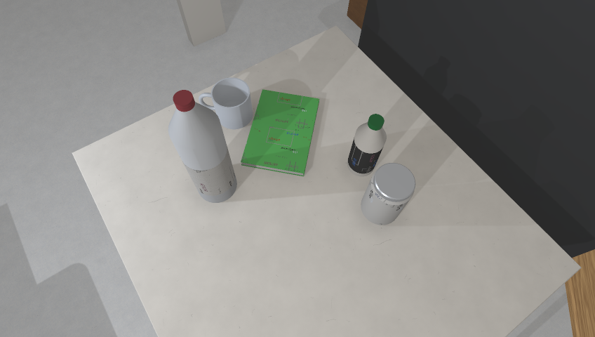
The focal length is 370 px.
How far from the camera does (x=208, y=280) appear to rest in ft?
2.441

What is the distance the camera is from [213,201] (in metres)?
0.816

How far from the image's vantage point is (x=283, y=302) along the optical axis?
72.8 cm

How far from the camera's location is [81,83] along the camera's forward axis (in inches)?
81.59

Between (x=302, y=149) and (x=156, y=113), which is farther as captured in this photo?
(x=156, y=113)

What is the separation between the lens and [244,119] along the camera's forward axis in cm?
89.4

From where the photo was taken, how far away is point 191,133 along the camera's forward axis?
1.968 ft

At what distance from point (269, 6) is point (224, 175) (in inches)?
77.31

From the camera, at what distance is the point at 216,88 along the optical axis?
34.44 inches

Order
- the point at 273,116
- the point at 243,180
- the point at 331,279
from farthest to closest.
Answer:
the point at 273,116 > the point at 243,180 > the point at 331,279

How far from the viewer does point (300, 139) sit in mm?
884

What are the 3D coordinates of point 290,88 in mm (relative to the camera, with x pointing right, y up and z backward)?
(-19, 210, -975)

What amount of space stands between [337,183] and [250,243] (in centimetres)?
23.6

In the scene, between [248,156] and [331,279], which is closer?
[331,279]

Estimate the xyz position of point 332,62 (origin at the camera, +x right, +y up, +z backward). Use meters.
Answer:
(0.097, 0.291, -1.020)

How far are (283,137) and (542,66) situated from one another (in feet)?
1.844

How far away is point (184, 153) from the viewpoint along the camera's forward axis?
0.634 meters

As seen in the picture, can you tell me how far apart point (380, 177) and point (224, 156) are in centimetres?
29.6

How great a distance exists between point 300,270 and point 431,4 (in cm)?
70.6

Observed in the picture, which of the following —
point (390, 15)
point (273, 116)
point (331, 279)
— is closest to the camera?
point (331, 279)

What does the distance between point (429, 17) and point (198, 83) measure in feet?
4.787

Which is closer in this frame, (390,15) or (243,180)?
(243,180)

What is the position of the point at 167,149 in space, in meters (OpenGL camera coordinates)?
(-0.307, 0.044, -0.881)
